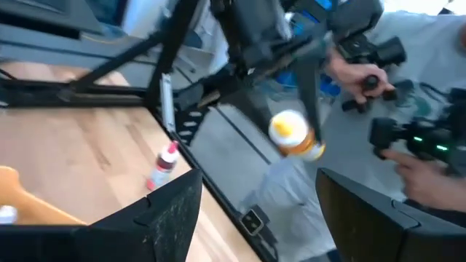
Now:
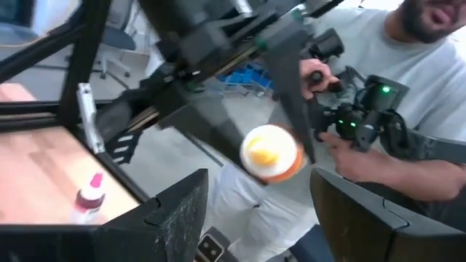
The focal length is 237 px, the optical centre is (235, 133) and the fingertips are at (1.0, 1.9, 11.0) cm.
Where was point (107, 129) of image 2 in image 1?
[187, 101]
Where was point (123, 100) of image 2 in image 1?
[199, 83]
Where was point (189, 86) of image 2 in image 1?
[244, 80]
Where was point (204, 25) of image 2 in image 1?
[258, 43]
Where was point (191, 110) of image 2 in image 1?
[242, 94]
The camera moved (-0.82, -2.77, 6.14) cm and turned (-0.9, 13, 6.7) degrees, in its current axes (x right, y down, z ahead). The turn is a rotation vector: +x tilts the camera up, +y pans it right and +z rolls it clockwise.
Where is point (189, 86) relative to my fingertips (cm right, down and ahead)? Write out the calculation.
In image 1: (244, 80)
Lens distortion: small
Corrected for the turn = (244, 80) rotated by (0.9, -13, -6.7) degrees = (183, 77)
Disparity in y = 77 - 86 = -9 px, too small to triangulate
Depth by eye ~ 14.8 cm
Right of the camera = (x - centre x) * depth / focal length = (189 - 235) * 14.8 / 237 = -2.9 cm
Down from the camera = (y - centre y) * depth / focal length = (86 - 133) * 14.8 / 237 = -2.9 cm
Offset = (right, down, depth) - fingertips = (-2.9, -2.9, 14.8) - (1.0, 1.9, 11.0) = (-3.9, -4.8, 3.8) cm
Between the fingers? no
